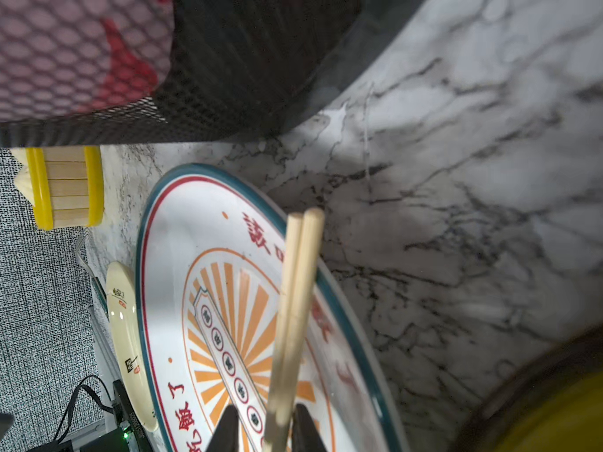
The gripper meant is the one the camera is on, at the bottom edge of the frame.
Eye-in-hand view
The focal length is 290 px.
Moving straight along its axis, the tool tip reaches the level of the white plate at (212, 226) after 7 cm.
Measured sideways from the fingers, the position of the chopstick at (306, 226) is 1 cm to the right.
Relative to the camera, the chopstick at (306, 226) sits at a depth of 7 cm.
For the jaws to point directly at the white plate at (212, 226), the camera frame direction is up.
